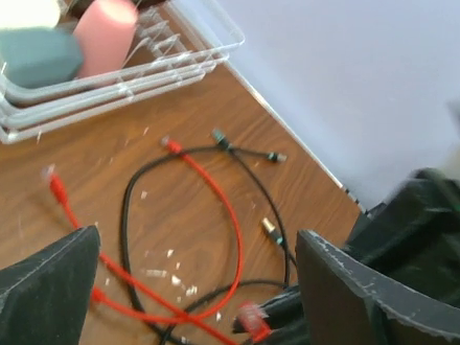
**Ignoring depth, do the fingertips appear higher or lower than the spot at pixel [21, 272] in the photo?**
Higher

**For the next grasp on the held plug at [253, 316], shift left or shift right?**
Right

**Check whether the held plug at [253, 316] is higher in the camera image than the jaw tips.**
No

